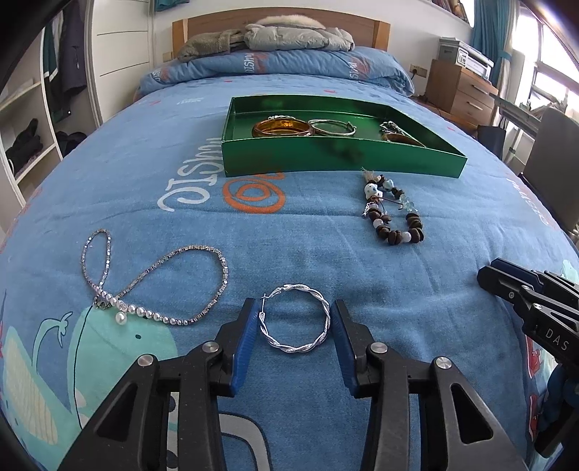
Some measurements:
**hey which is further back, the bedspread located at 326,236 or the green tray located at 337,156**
green tray

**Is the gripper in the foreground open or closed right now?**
It's partly open, with its blue-tipped fingers on either side of a twisted silver bangle.

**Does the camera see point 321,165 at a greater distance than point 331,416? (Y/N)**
Y

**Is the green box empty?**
No, there are bangles in it.

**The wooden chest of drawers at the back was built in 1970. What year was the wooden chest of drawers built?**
It was built in 1970.

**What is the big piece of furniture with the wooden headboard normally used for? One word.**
Sleeping

